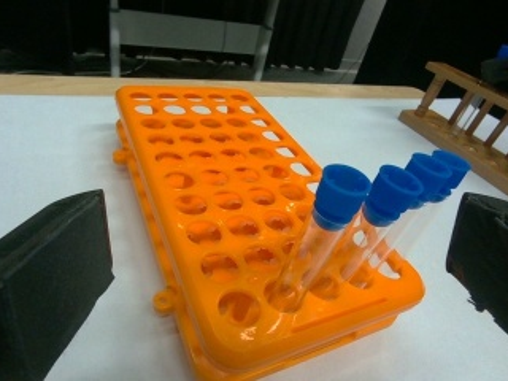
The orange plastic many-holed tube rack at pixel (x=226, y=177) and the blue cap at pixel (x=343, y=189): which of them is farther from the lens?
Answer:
The orange plastic many-holed tube rack.
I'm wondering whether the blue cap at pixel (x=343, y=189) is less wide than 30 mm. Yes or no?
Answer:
Yes.
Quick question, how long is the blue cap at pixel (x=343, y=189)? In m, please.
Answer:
0.021 m.
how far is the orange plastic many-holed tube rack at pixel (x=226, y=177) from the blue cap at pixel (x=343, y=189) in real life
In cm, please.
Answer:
12.2 cm.
